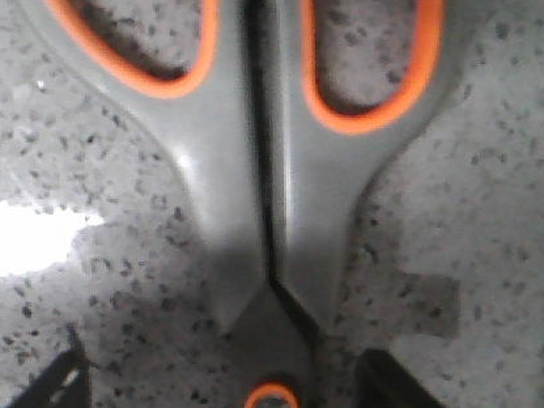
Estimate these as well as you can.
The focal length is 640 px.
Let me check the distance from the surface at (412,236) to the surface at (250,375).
4.3 centimetres.
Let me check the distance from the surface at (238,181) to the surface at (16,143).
4.4 centimetres.
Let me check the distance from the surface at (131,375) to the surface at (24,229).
3.7 centimetres.
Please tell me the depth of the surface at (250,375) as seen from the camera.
12.5 centimetres.
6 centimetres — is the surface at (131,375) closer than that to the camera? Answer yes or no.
No.
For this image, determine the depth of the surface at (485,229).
13.2 centimetres.
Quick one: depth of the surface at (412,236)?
13.1 centimetres.
